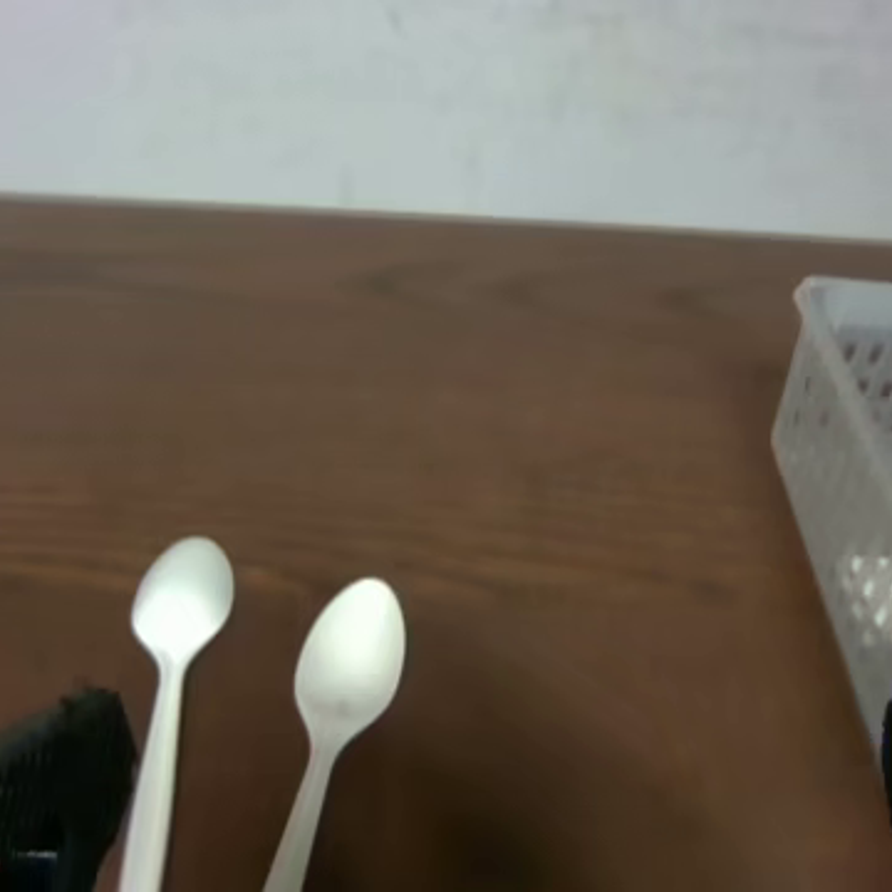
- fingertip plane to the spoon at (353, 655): 0.162 meters
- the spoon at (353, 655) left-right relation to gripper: Left
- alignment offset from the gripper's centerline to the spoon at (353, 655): Left 0.053 meters and down 0.127 meters
